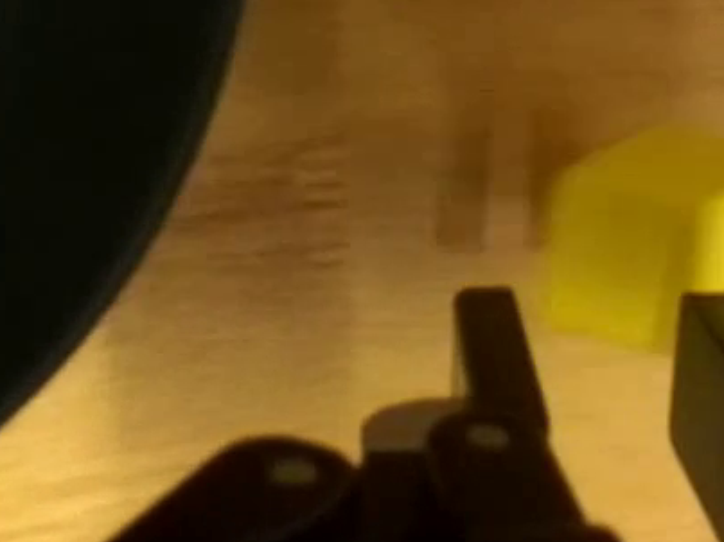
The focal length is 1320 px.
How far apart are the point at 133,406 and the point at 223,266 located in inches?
1.11

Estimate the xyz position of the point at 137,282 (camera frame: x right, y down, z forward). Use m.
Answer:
(-0.034, 0.002, 0.198)

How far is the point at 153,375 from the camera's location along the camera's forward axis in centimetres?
20.5

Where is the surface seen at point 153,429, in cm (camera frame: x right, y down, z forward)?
(-3.3, 2.5, 20.9)

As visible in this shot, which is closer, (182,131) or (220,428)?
(182,131)

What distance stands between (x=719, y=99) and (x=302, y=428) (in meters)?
0.083

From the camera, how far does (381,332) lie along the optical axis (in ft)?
0.677

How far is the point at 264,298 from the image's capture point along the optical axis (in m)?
0.201

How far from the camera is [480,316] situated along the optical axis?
0.519 ft

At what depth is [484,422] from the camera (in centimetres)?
12.9

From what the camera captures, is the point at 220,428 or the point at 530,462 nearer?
the point at 530,462

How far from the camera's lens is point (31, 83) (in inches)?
5.82

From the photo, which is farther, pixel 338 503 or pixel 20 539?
pixel 20 539

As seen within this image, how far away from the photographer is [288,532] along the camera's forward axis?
110mm

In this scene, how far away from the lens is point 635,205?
17.4cm

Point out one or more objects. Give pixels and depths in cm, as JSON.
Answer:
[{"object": "yellow block", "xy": [658, 223], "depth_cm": 17.2}]

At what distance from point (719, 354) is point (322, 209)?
0.220 ft
